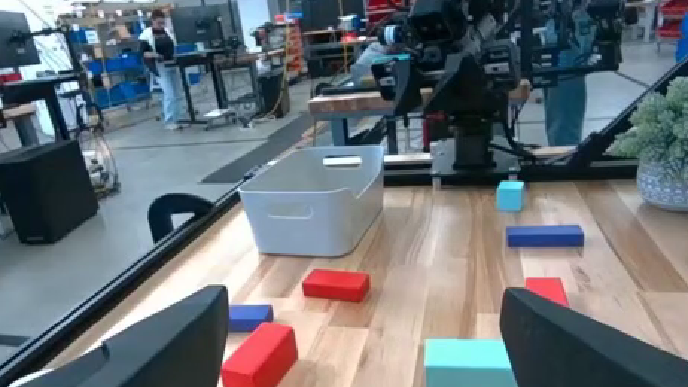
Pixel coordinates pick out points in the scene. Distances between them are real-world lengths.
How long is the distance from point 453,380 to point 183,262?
376mm

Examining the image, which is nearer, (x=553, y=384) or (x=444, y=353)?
(x=553, y=384)

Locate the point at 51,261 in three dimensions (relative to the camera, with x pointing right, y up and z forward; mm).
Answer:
(-1766, -408, 2823)

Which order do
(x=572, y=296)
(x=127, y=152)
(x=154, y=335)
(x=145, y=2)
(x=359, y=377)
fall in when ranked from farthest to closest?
(x=127, y=152) → (x=145, y=2) → (x=572, y=296) → (x=359, y=377) → (x=154, y=335)

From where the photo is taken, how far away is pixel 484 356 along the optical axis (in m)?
0.32

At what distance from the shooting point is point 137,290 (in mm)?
522

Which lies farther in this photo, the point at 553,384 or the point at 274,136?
the point at 274,136

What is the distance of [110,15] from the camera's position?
464.9cm

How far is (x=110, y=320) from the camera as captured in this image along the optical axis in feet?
1.54

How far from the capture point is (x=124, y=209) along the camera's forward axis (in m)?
3.56

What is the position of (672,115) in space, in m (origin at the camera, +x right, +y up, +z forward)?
(0.353, 0.083, 0.531)

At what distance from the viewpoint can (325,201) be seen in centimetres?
52.1

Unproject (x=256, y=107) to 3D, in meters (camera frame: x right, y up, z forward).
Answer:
(-0.965, 0.938, 5.380)

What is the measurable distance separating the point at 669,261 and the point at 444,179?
327mm

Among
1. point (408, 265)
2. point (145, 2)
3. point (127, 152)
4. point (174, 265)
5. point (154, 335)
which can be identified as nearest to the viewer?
point (154, 335)

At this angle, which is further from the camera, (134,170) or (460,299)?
(134,170)

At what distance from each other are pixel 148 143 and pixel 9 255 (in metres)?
2.41

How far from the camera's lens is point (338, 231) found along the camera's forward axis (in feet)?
1.77

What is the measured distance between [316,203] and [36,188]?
122.49 inches

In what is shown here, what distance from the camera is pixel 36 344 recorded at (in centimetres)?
41.7

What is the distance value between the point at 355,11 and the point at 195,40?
5.283 ft

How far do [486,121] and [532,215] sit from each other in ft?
0.57

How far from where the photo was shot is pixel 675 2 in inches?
157.53
